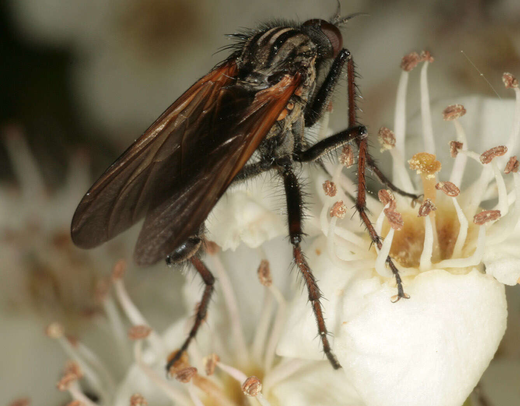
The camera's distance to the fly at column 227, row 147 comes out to four centimetres.
